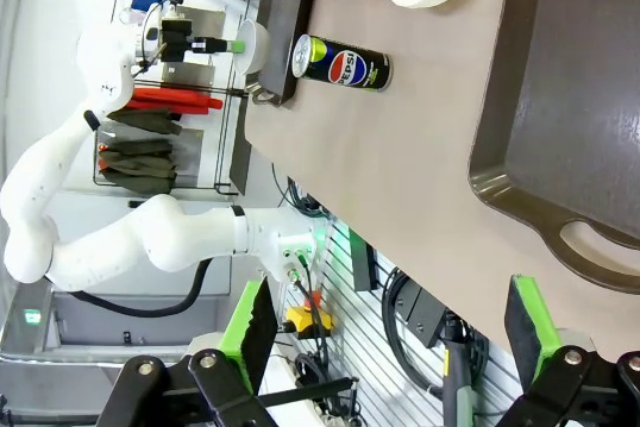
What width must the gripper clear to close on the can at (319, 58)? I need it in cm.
Approx. 4.6 centimetres.
